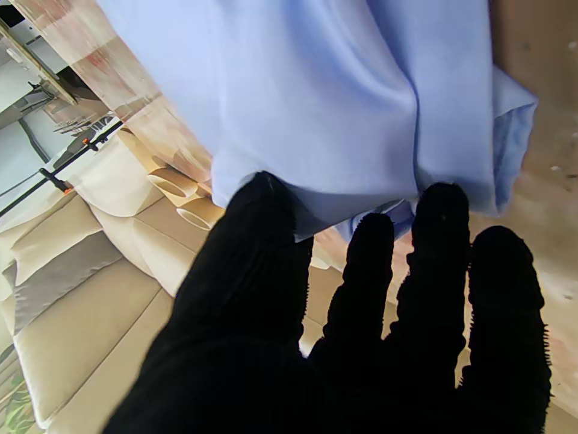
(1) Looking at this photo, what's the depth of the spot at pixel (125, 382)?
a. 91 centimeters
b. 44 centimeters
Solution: b
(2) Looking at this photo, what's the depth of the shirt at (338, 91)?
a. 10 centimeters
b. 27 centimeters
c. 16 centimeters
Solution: a
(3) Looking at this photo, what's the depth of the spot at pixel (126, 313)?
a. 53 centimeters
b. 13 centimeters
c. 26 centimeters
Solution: a
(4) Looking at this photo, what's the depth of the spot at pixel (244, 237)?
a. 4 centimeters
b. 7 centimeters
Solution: b
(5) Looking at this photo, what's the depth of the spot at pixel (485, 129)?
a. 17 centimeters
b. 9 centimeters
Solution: b
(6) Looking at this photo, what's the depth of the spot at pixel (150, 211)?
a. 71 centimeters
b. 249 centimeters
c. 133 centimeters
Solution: a
